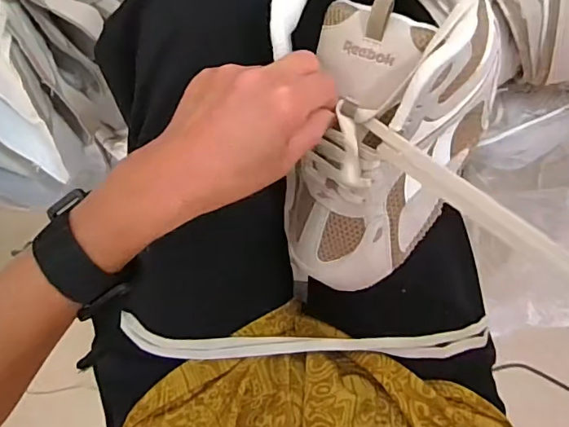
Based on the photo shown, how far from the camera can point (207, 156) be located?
253mm

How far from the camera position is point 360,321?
1.417 ft

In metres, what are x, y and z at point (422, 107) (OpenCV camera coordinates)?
(0.078, -0.060, 0.283)

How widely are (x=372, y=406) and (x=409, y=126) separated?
0.672 feet

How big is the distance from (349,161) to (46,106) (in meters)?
0.345

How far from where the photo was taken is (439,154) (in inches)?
13.12

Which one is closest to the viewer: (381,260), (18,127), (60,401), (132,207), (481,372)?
(132,207)

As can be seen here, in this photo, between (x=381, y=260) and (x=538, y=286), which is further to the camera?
(x=538, y=286)

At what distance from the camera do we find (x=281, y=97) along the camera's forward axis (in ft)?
0.866

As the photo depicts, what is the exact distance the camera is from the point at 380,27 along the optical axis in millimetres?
293

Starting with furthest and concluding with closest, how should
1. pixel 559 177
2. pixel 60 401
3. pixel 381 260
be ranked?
pixel 60 401, pixel 559 177, pixel 381 260

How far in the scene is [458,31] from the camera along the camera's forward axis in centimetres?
27.1

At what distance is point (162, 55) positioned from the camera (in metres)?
0.321

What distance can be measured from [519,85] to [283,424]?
485 millimetres

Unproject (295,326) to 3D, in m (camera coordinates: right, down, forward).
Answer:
(0.010, 0.098, 0.434)

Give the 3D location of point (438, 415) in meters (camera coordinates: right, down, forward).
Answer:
(0.115, 0.151, 0.375)

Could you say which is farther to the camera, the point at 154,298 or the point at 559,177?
the point at 559,177

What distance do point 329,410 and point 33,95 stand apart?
0.396 meters

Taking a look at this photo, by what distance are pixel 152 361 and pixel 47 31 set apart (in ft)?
1.132

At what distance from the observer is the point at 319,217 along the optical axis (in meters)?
0.358

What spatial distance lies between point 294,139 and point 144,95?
0.121 metres

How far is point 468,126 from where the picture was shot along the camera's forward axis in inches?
13.02
